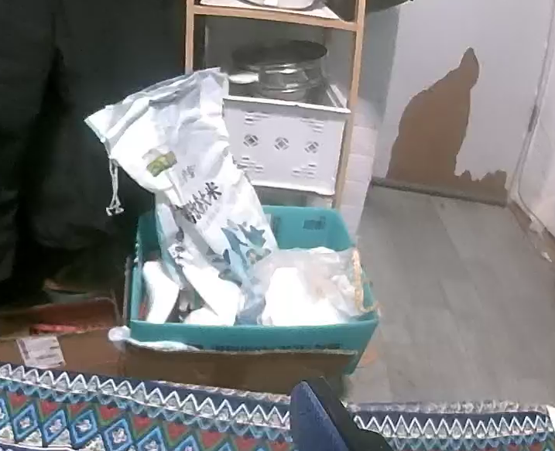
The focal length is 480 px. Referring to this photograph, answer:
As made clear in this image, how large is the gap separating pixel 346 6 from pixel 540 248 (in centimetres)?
131.5

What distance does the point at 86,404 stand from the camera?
436mm

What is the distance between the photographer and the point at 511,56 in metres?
1.576

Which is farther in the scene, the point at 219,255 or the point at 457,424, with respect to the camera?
the point at 219,255

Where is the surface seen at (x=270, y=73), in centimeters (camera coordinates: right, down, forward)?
(-0.2, -28.8, 88.8)

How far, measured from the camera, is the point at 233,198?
29.86 inches

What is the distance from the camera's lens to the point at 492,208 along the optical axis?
6.118 feet

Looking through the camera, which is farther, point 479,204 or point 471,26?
point 479,204

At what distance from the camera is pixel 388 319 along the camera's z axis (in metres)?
1.227

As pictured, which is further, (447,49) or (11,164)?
(447,49)

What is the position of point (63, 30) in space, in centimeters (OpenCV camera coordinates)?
(-27.3, -27.4, 56.6)

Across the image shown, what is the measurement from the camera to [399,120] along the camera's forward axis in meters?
1.710

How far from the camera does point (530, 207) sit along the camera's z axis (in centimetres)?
179.2

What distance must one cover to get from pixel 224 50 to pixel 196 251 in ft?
1.782

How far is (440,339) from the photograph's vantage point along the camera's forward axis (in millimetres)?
1194

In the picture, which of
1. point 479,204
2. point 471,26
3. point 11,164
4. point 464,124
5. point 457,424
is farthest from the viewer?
point 479,204

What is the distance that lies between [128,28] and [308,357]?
1.812 feet

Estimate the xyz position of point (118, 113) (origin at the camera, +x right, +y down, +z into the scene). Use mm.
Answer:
(-197, -146, 576)

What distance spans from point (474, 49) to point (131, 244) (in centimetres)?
144.5

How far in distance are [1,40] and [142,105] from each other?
0.208 meters

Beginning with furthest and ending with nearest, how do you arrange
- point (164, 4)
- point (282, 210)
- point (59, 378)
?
point (282, 210) → point (164, 4) → point (59, 378)

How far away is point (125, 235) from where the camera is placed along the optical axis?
2.419 feet

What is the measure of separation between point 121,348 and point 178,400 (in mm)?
193
